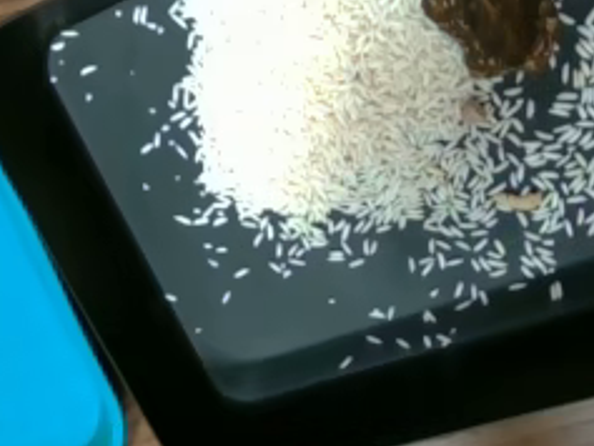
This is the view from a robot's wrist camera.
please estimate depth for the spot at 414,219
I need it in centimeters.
29.5 cm

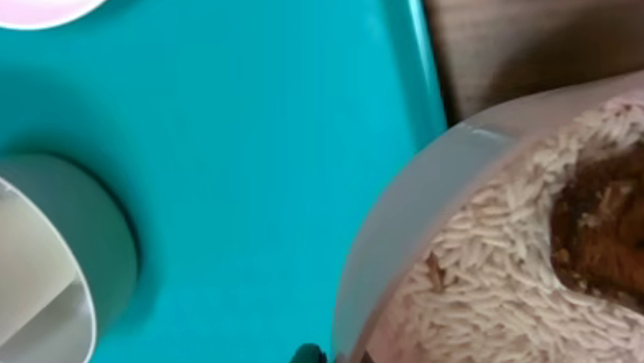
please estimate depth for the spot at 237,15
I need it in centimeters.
21.2 cm

